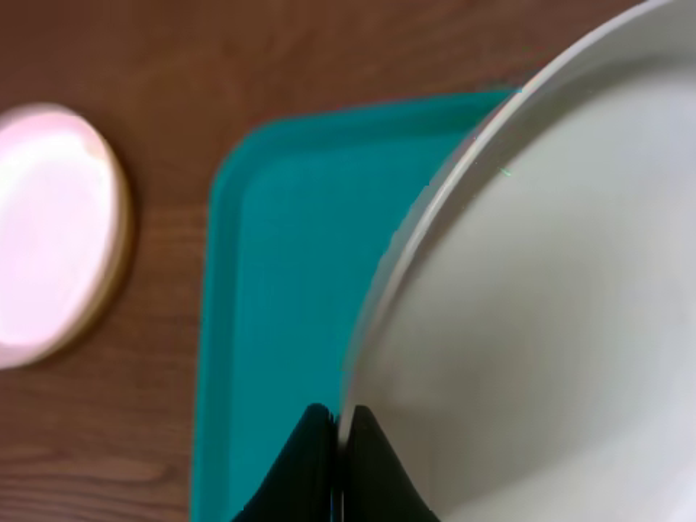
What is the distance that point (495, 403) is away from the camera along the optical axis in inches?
4.64

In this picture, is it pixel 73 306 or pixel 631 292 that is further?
pixel 73 306

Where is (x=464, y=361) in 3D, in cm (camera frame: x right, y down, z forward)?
(2.7, 2.4, 11.1)

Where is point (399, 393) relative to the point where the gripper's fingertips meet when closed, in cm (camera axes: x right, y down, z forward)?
(1.4, -0.4, 1.1)

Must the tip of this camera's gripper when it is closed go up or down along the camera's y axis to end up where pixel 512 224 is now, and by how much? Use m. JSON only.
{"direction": "up", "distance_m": 0.042}

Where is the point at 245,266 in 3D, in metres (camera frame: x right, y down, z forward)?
(-0.063, 0.003, 0.288)

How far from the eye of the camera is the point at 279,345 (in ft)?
0.889

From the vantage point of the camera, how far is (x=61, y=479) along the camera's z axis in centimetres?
30.0

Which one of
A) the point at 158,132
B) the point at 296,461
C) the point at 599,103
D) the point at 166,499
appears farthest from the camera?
the point at 158,132

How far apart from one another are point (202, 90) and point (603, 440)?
31.2cm

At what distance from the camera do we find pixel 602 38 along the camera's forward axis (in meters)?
0.096

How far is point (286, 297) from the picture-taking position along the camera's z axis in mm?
276

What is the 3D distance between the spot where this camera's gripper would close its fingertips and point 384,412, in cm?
1.5

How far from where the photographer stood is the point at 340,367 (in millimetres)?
258

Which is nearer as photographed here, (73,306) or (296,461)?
(296,461)

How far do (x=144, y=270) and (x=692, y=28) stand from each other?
0.303 m

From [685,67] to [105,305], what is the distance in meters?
0.327

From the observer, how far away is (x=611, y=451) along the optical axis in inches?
5.32

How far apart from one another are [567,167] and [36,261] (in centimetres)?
36.3

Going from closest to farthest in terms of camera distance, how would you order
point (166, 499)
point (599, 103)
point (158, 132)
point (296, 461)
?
point (296, 461), point (599, 103), point (166, 499), point (158, 132)

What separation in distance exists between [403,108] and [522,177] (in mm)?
175

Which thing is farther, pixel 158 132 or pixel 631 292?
pixel 158 132

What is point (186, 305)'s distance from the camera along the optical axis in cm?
29.7

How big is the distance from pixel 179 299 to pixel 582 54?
266mm

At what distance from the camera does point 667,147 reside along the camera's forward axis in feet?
0.385

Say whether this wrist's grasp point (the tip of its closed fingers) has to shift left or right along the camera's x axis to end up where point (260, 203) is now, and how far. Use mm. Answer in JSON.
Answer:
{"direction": "left", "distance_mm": 52}

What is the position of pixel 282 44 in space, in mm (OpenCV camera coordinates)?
(-45, -146, 316)
